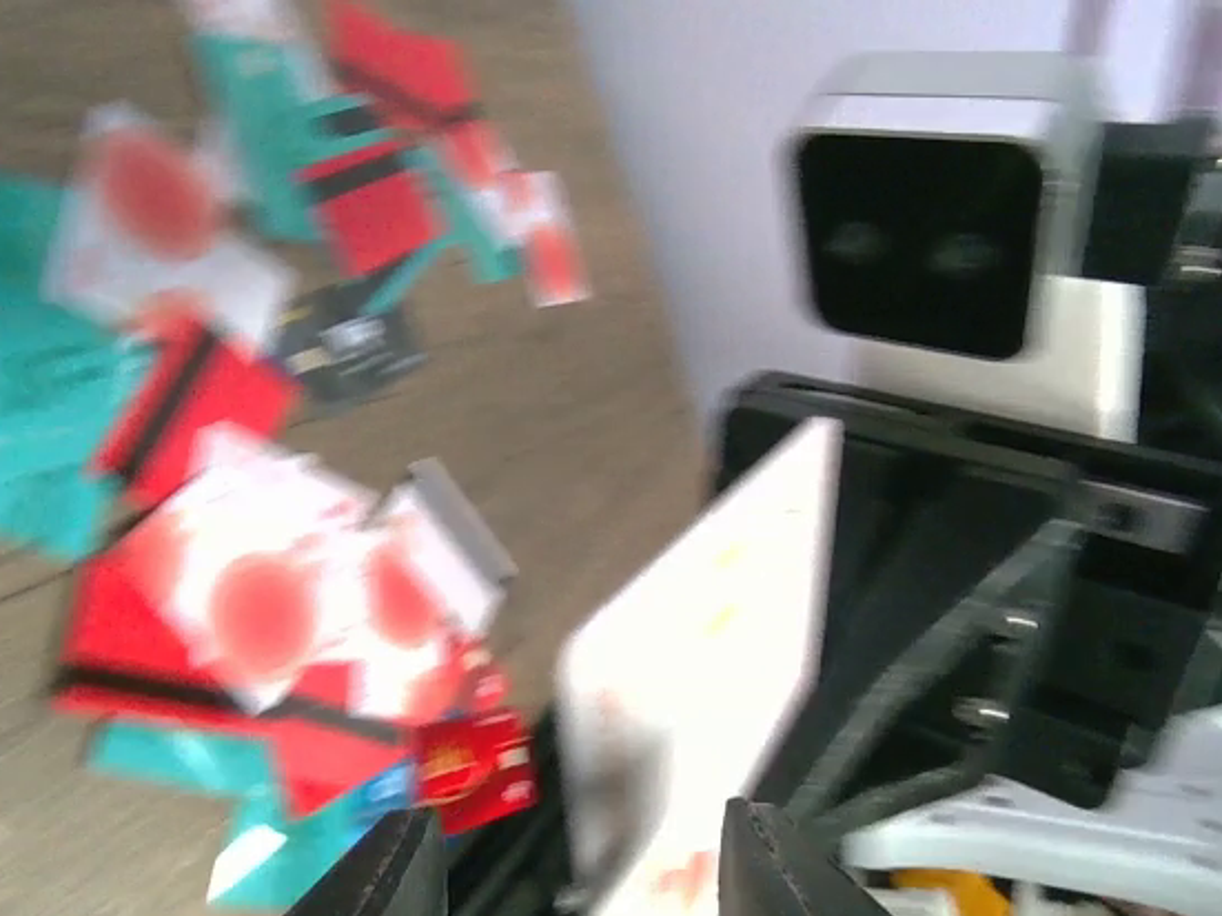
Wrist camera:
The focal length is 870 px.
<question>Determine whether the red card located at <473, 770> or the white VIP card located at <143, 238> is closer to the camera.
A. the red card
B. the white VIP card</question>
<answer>B</answer>
